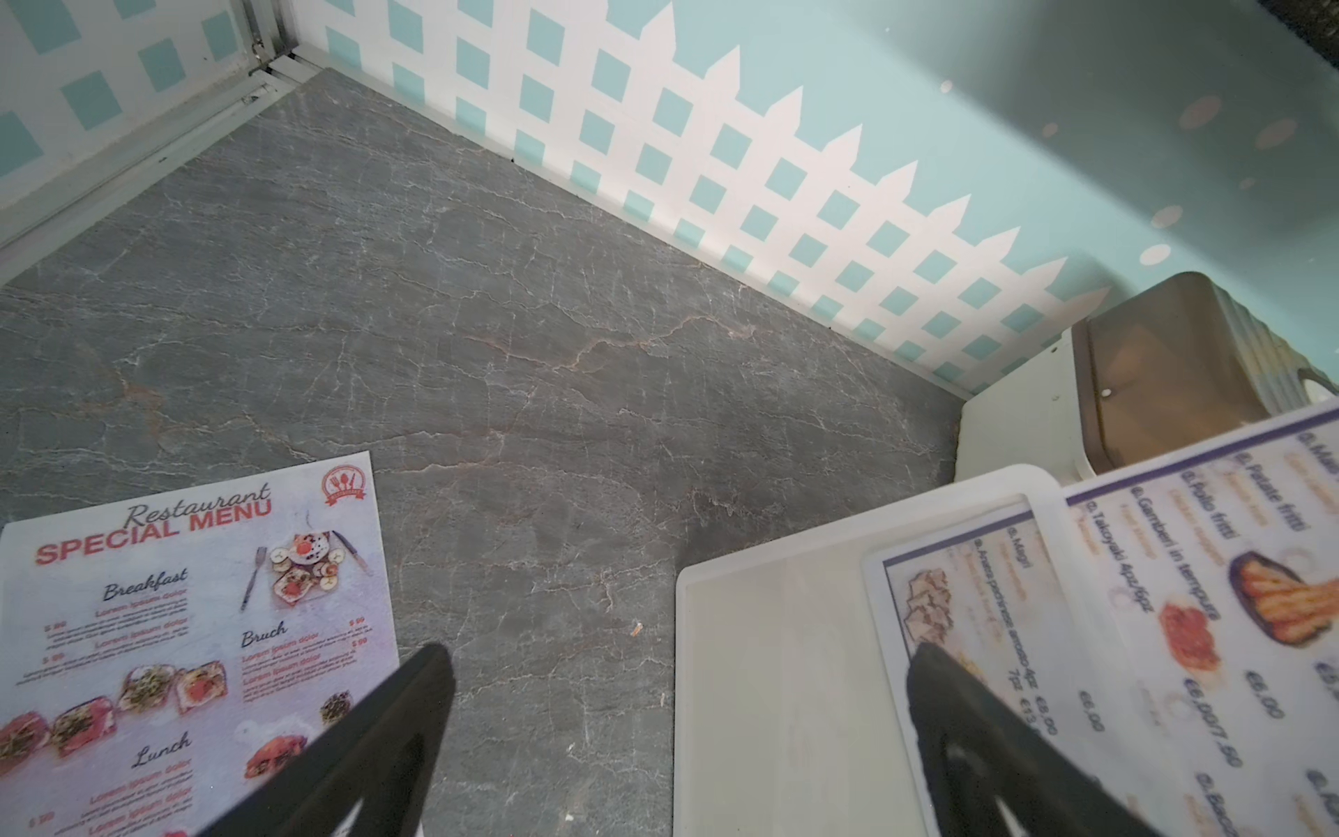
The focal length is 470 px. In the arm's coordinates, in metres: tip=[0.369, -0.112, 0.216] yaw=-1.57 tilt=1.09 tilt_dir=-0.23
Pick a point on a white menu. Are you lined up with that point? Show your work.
White menu: at (1197, 566)
Spot straight below the gripper: (522, 707)
Gap right in the image ≈ 0.159 m
Gap up in the image ≈ 0.030 m
Image right, in the arm's axes = (cos(yaw), sin(yaw)) = (cos(-1.57), sin(-1.57)) = (0.001, -1.000)
Image up, in the arm's axes = (-sin(yaw), cos(yaw)) = (1.000, 0.001)
Move = gap right · image right + gap up · image up = 0.159 · (0.001, -1.000) + 0.030 · (1.000, 0.001) = (0.030, -0.159) m
Goal = tip + move = (0.369, -0.112) + (0.030, -0.159) = (0.399, -0.271) m
Length of the move = √(0.030² + (-0.159)²) = 0.162 m
Lined up (within 0.02 m)? 0.162 ≥ 0.02, so no
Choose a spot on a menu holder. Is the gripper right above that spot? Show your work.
Menu holder: at (768, 690)
Spot straight below the gripper: (522, 707)
Gap right in the image ≈ 0.107 m
Gap up in the image ≈ 0.007 m
Image right, in the arm's axes = (cos(yaw), sin(yaw)) = (cos(-1.57), sin(-1.57)) = (0.001, -1.000)
Image up, in the arm's axes = (-sin(yaw), cos(yaw)) = (1.000, 0.001)
Move = gap right · image right + gap up · image up = 0.107 · (0.001, -1.000) + 0.007 · (1.000, 0.001) = (0.007, -0.107) m
Goal = tip + move = (0.369, -0.112) + (0.007, -0.107) = (0.376, -0.219) m
Length of the move = √(0.007² + (-0.107)²) = 0.107 m
Lined up (within 0.02 m)? 0.107 ≥ 0.02, so no
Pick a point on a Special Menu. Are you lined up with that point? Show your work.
Special Menu: at (180, 616)
Spot straight below the gripper: (522, 707)
Gap right in the image ≈ -0.161 m
Gap up in the image ≈ 0.032 m
Image right, in the arm's axes = (cos(yaw), sin(yaw)) = (cos(-1.57), sin(-1.57)) = (0.001, -1.000)
Image up, in the arm's axes = (-sin(yaw), cos(yaw)) = (1.000, 0.001)
Move = gap right · image right + gap up · image up = -0.161 · (0.001, -1.000) + 0.032 · (1.000, 0.001) = (0.032, 0.161) m
Goal = tip + move = (0.369, -0.112) + (0.032, 0.161) = (0.401, 0.049) m
Length of the move = √(0.032² + 0.161²) = 0.164 m
Lined up (within 0.02 m)? 0.164 ≥ 0.02, so no
